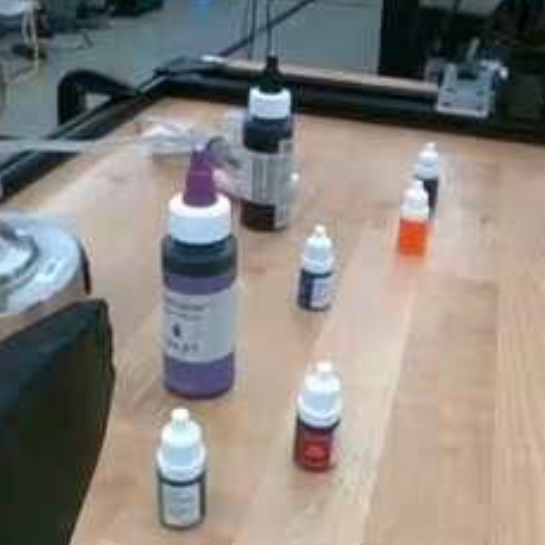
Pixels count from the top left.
Input: With y growing downward, would a filter keeping objects whose y is greater than the y of the small bottle at [182, 446] keep the purple bottle at [198, 243]?
A) yes
B) no
Output: B
Input: Discarding the one that sits lower in the picture, which of the purple bottle at [198, 243] or the small bottle at [182, 446] is kept?
A) the purple bottle
B) the small bottle
Output: A
Input: If you faced the camera, which of your ears, right or left, would be nearer to the small bottle at [182, 446]?
A) right
B) left
Output: A
